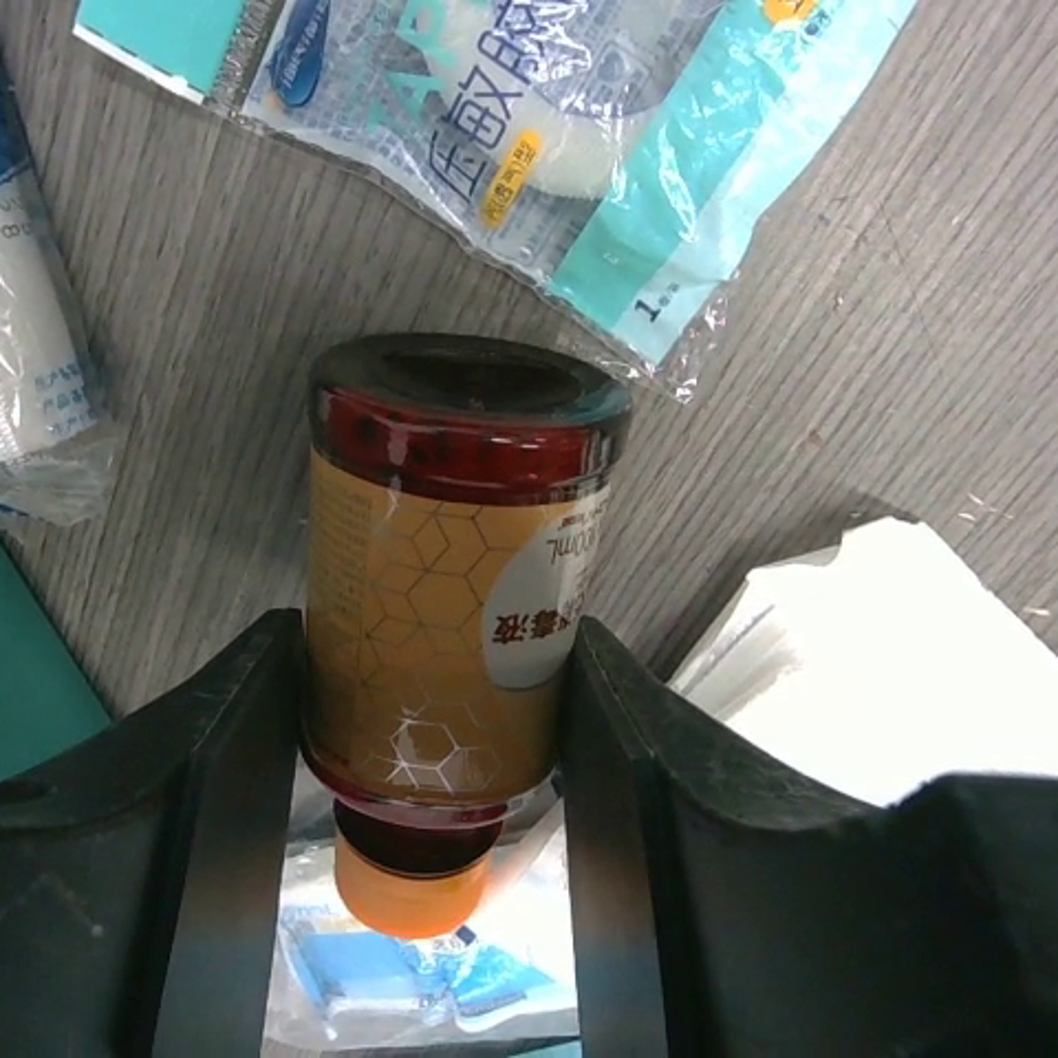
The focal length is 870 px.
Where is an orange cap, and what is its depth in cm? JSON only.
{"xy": [397, 904], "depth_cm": 13.9}
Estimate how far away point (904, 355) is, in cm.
13.0
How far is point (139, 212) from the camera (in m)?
0.141
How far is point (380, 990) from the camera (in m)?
0.197
